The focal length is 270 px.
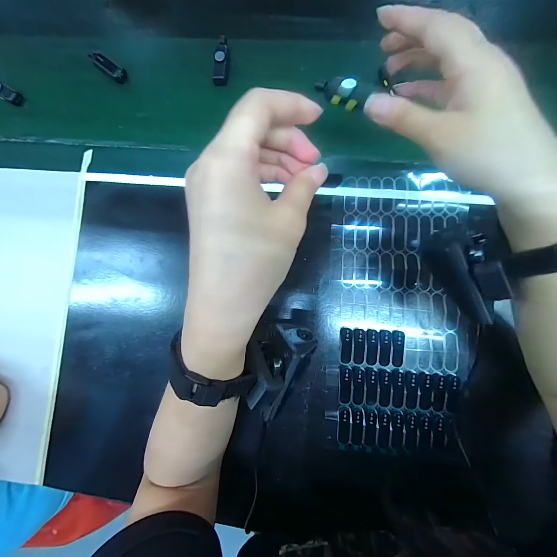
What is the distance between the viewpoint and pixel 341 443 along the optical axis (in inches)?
10.97

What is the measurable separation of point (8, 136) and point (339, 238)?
0.459 m

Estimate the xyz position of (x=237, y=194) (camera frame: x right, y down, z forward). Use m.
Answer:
(-0.018, -0.036, 0.116)

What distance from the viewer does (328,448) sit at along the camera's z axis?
0.918 feet

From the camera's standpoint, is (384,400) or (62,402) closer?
(384,400)

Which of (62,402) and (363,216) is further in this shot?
(62,402)

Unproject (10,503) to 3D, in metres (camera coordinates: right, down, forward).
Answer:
(-0.395, 0.332, 0.399)

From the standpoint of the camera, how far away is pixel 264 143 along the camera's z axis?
150mm

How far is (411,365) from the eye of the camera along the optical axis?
0.279 metres

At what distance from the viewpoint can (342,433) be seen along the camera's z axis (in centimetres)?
27.9

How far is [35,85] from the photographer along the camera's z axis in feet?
1.207

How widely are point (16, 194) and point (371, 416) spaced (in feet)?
1.960

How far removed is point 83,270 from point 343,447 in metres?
0.354

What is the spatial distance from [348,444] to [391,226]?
0.232 meters

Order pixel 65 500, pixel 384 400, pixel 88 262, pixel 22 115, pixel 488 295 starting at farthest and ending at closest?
1. pixel 65 500
2. pixel 22 115
3. pixel 88 262
4. pixel 384 400
5. pixel 488 295

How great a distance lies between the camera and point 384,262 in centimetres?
28.9

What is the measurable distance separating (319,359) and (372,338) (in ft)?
0.195

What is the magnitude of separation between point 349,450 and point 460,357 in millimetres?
148

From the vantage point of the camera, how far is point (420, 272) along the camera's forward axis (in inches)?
11.14

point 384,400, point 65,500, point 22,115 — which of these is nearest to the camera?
point 384,400

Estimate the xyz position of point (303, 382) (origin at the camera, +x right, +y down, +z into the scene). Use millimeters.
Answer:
(26, 110, 287)

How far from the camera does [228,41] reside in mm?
339

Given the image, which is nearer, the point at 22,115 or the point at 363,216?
the point at 363,216
